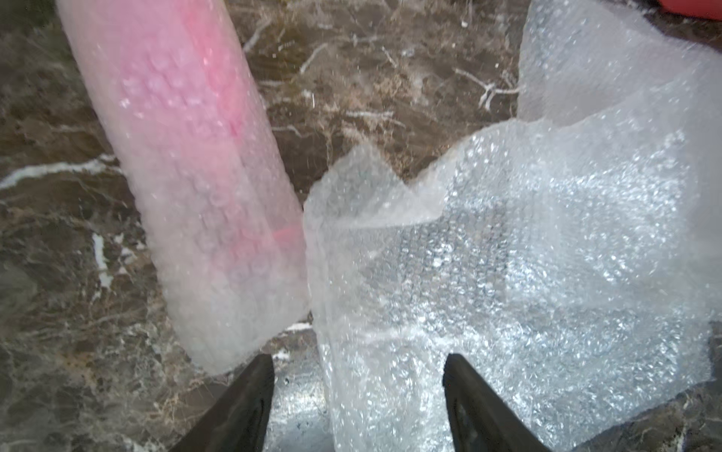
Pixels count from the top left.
The actual distance between the bubble wrap tube seen at (196,176) and the crinkled sheet seen at (508,255) is close to 269 millimeters.
Between pixel (58,279) and pixel (259,132), the distance is 182 millimeters.
The depth of the bubble wrap tube seen at (196,176) is 131 millimeters.
From the viewpoint of this photo, the crinkled sheet seen at (508,255) is 252 millimeters away.
The depth of pixel (383,86) is 255 millimeters.
Measured from the camera, pixel (58,279) is 182 millimeters away.
The extra depth of pixel (609,382) over pixel (262,292) is 120 millimeters.
Of pixel (570,312) and pixel (85,23), the one in front from the camera's view is pixel (85,23).
